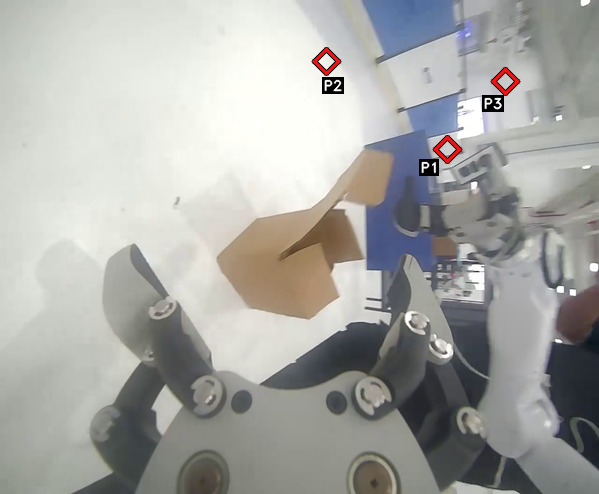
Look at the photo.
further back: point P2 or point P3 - Point P3.
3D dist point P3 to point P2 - 686 centimetres.
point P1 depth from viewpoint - 500 centimetres.
